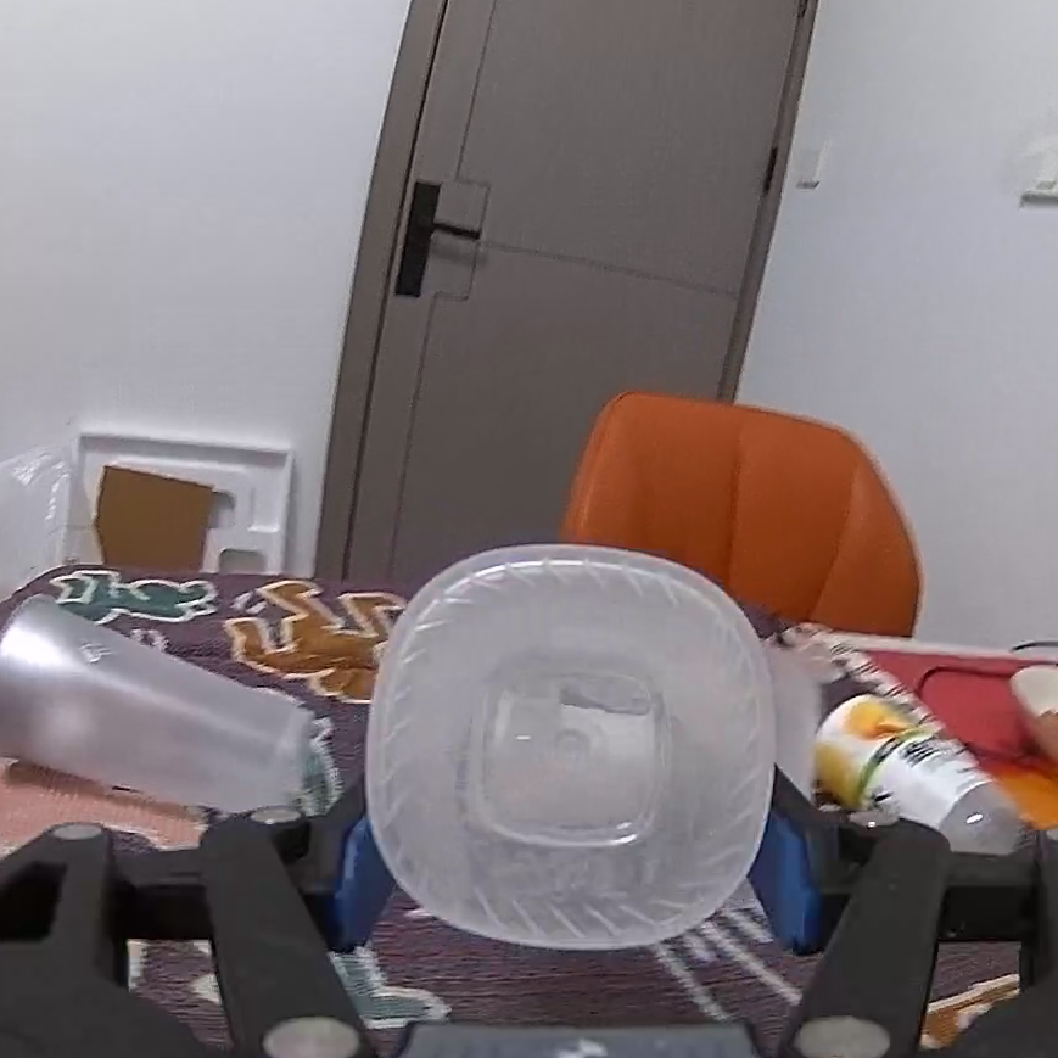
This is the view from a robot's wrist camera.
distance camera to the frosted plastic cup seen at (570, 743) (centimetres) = 11.7
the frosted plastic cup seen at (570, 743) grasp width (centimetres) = 5.3
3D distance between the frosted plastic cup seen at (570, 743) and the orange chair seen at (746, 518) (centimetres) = 94.5
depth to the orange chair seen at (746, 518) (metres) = 1.039
